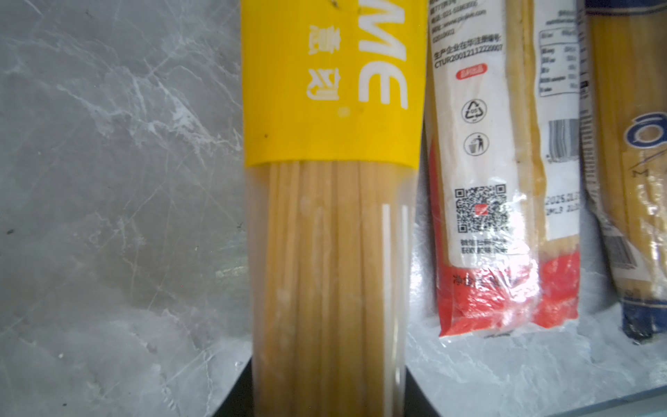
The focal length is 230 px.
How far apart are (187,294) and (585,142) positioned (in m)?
0.267

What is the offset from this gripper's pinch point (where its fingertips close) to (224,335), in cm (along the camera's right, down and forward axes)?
(-6.3, 2.7, 5.4)

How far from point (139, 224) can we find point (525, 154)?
0.707 feet

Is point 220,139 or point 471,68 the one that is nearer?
point 471,68

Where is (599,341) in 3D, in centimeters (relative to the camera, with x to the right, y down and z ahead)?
(19.5, 9.1, 16.6)

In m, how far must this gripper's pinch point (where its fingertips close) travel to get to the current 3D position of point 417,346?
0.097

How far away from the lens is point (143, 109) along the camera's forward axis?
0.443 feet

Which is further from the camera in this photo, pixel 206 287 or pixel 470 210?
pixel 206 287

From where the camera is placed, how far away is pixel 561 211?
0.123 metres

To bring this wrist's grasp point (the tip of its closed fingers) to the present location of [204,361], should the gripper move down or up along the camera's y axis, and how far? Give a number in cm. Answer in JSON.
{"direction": "down", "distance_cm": 4.3}

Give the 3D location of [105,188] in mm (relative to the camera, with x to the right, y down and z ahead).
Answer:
(-129, -9, 137)

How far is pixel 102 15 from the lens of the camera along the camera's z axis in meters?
0.130

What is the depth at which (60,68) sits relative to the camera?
130mm

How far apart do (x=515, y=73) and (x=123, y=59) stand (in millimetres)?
210

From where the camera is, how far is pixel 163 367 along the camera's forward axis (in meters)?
0.147

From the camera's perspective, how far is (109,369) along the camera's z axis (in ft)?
0.477

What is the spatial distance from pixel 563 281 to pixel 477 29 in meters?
0.133

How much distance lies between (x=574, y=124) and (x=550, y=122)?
0.015 m

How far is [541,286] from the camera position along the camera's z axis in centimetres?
12.4

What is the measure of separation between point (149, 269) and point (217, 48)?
0.130 meters

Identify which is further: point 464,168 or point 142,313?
point 142,313

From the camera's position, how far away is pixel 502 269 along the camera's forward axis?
12.3 centimetres

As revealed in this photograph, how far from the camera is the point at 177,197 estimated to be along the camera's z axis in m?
0.140

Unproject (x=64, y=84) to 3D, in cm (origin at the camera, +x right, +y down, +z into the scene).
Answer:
(-14.7, -6.3, 13.1)

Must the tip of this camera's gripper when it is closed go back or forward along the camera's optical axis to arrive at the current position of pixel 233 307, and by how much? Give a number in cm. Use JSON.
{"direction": "forward", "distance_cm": 5.3}
